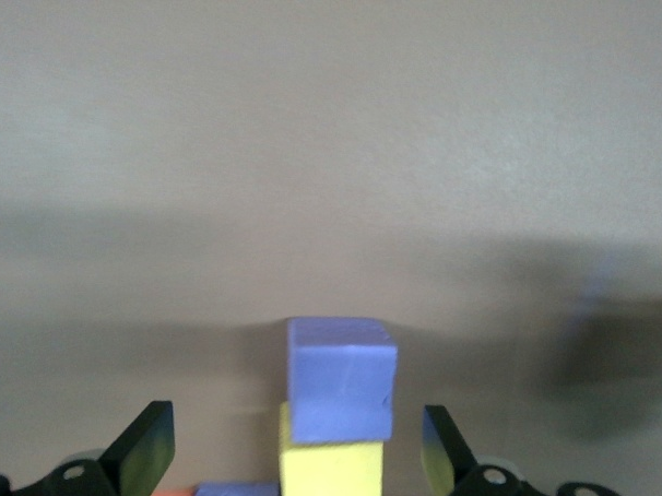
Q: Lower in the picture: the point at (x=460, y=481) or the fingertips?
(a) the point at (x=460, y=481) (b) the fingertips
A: (a)
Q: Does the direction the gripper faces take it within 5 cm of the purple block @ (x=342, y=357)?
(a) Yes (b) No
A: (a)
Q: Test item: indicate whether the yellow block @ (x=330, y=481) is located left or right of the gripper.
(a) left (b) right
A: (b)
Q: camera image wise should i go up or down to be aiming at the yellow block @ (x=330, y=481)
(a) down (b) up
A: (a)
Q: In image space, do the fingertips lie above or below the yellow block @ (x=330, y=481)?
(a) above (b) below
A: (a)
